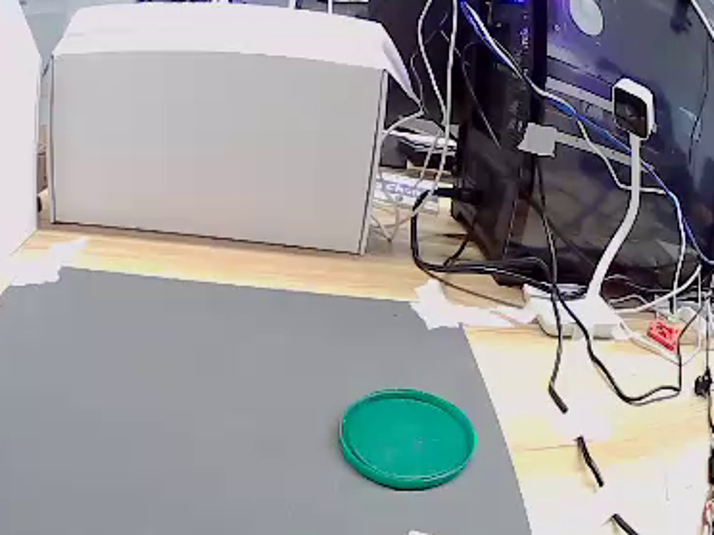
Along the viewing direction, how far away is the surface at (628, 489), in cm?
27.1 centimetres.
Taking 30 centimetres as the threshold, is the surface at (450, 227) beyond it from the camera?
Yes.
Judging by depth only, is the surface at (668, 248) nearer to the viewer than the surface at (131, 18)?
No.
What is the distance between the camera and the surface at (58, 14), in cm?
342.7 centimetres.
